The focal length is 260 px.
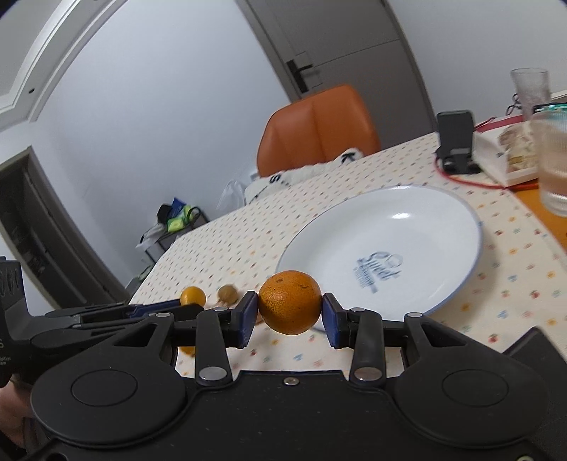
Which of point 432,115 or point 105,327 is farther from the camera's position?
point 432,115

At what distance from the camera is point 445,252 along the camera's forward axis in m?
0.219

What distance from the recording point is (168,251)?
639mm

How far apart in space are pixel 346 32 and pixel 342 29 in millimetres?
33

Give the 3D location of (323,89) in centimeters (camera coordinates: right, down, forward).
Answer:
(20.2, -92.3, 149.6)

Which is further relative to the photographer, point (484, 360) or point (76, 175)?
point (76, 175)

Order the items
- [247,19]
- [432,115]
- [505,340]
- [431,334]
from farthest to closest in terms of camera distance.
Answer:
[432,115] > [247,19] > [505,340] > [431,334]

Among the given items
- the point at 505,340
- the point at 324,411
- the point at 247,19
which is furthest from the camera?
the point at 247,19

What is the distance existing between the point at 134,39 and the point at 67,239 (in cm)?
210.5

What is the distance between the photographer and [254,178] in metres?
1.858

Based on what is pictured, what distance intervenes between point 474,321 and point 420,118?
1.754m

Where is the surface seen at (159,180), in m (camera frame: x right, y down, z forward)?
(-1.081, -0.442, 1.939)

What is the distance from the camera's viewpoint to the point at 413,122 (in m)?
1.536

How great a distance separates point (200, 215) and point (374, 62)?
1680 mm

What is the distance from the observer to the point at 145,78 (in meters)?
1.490

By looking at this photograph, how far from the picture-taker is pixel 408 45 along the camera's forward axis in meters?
1.246

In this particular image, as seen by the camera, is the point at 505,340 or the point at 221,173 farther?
the point at 221,173

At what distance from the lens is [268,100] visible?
157.6 centimetres

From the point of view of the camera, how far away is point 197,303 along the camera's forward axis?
0.213 meters

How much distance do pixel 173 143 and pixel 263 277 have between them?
1.819 m

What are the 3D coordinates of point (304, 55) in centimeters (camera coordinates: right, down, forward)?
(7.7, -111.8, 138.2)

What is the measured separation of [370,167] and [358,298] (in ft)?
1.061

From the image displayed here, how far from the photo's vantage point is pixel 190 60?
56.34 inches
